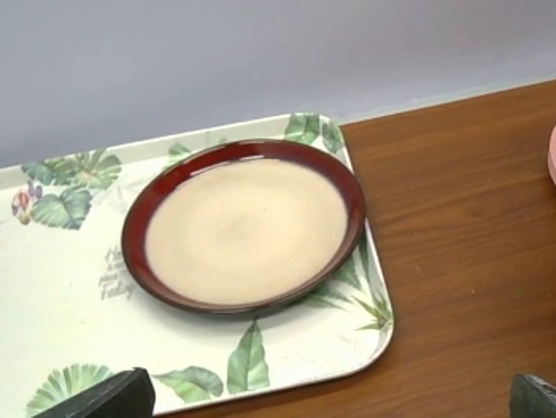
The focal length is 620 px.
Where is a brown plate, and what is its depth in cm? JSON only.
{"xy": [227, 216], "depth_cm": 53.5}
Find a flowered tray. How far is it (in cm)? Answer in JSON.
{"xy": [5, 282], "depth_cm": 52.3}
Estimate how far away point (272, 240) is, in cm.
51.6
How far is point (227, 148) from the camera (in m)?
0.58
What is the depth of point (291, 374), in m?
0.45
